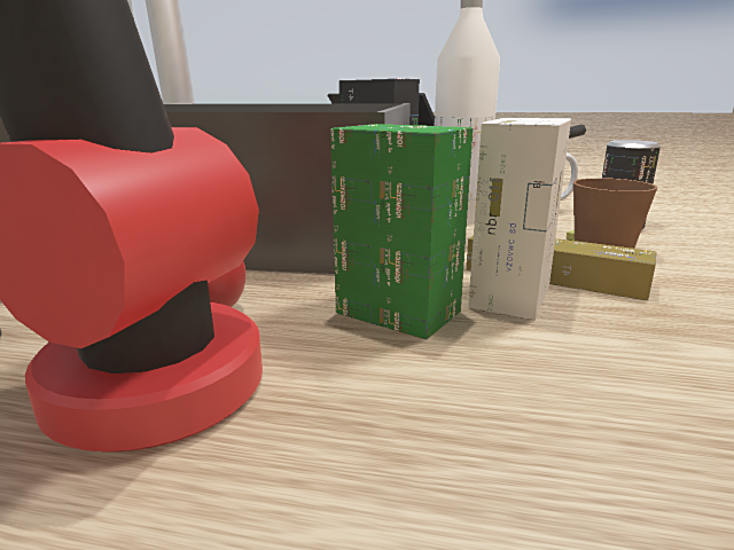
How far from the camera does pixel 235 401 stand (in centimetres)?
30.5

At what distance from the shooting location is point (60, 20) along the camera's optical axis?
23.9cm

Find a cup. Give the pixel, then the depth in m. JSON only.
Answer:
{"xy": [610, 210], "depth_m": 0.545}

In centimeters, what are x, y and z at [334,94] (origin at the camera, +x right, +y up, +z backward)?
(-8.0, 44.0, -120.3)

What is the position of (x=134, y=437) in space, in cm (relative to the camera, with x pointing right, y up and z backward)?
(-12.7, -8.9, -27.1)

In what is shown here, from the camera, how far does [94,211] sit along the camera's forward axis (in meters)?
0.226

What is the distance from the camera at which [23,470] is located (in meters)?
0.264

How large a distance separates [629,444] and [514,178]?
0.215 meters

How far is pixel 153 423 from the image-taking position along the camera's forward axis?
27.1cm

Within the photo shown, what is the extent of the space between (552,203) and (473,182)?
316 mm

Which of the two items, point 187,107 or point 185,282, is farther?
point 187,107

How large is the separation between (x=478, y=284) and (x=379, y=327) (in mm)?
100

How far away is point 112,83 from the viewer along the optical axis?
25.5 centimetres

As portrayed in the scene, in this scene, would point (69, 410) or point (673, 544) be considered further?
point (69, 410)

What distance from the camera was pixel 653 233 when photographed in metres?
0.696

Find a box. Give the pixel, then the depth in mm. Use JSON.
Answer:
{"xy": [400, 224], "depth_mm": 381}

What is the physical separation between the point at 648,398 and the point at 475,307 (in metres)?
0.164

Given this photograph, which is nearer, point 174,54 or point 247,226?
point 247,226

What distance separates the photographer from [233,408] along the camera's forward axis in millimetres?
303
